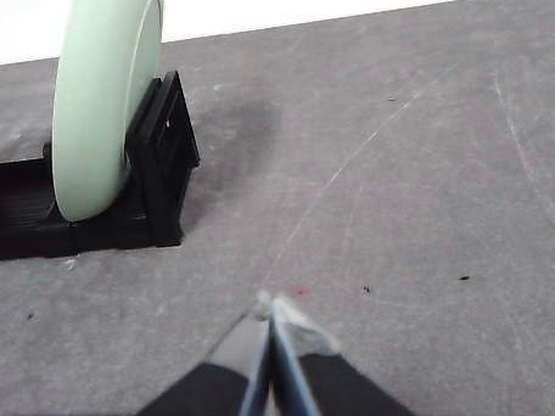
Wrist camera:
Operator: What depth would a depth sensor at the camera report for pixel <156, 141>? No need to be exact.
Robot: 34 cm
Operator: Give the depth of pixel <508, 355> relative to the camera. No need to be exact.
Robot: 26 cm
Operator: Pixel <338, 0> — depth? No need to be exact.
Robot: 73 cm
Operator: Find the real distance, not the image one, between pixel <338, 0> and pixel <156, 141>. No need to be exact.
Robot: 48 cm
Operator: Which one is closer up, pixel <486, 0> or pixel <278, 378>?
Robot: Pixel <278, 378>
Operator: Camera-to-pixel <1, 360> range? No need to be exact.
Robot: 30 cm
